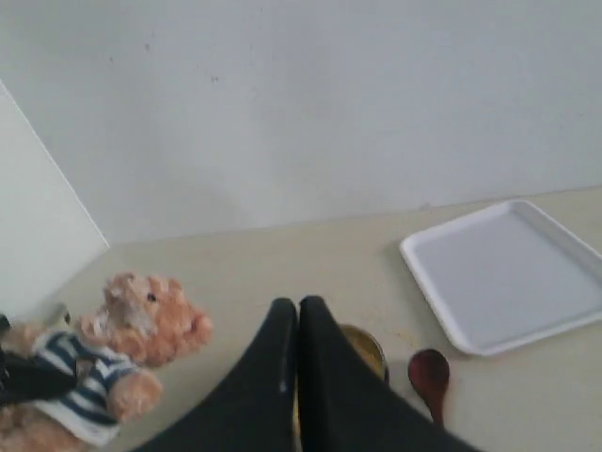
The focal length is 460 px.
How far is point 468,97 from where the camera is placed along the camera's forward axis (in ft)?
2.12

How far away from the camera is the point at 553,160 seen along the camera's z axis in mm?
663

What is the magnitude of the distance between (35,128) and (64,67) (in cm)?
17.7

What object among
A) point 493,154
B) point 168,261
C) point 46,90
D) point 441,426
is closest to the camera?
point 441,426

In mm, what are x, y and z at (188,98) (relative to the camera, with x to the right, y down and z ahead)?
(-183, -179, 772)

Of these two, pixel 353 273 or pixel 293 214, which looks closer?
pixel 353 273

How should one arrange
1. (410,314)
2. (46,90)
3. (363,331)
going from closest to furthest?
(363,331)
(410,314)
(46,90)

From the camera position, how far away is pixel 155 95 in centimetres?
78.6

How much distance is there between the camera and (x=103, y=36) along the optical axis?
2.450 ft

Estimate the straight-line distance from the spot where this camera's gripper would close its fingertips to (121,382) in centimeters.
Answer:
37.9

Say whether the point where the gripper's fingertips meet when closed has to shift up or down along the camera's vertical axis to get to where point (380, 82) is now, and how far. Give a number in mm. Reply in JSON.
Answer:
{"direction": "up", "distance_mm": 211}

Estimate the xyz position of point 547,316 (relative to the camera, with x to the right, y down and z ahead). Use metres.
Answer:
(0.264, 0.117, 0.496)

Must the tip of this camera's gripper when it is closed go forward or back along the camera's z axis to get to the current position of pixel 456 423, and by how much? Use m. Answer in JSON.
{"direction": "forward", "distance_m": 0.308}

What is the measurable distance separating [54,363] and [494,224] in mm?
582

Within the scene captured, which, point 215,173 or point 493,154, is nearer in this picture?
point 493,154

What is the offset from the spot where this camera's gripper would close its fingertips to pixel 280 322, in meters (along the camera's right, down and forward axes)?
(-0.003, -0.007, -0.021)

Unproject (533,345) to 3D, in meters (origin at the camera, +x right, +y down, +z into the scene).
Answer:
(0.237, 0.140, 0.473)

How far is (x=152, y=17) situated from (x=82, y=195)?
17.87 inches

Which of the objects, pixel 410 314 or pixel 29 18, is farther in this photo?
pixel 29 18

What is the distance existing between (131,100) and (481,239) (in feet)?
2.01

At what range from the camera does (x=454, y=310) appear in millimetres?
552

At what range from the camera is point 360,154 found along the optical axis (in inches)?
29.64

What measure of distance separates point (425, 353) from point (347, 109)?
378mm

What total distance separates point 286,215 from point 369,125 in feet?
0.81

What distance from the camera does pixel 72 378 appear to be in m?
0.47

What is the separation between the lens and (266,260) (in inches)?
32.38

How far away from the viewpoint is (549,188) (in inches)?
27.16
